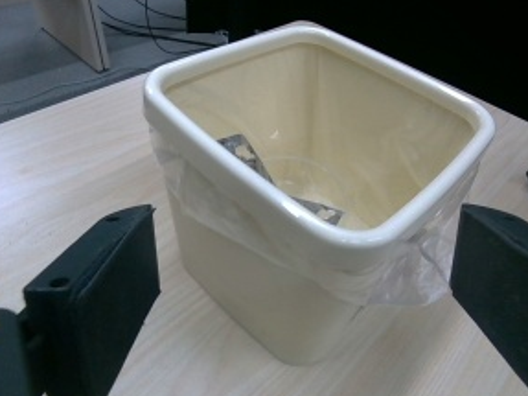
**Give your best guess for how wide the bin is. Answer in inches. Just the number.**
8.0

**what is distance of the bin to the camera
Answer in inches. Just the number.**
13.5

